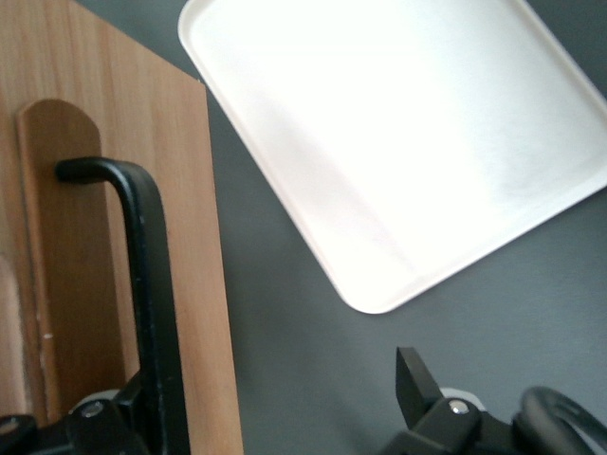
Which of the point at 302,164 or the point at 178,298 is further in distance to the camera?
the point at 302,164

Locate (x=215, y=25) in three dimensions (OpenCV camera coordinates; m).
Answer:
(-0.099, -0.219, 0.390)

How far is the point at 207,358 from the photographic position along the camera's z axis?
212 millimetres

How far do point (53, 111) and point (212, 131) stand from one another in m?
0.278

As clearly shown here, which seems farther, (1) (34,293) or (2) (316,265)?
(2) (316,265)

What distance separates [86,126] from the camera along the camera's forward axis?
14.6 cm

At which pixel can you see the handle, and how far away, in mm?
(152, 313), 114 mm

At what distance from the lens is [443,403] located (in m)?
0.098

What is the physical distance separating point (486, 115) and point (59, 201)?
32.4 cm

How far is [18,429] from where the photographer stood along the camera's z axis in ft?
0.297

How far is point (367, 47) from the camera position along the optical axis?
34.6cm

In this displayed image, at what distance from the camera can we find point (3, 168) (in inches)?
4.62

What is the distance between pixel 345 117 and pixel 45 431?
1.066 feet

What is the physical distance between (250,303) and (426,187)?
221 millimetres

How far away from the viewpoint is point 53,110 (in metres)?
0.133

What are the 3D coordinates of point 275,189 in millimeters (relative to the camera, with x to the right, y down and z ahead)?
(-34, -41, 384)

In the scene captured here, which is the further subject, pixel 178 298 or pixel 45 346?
pixel 178 298

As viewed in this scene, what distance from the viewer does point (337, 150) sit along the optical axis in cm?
36.2
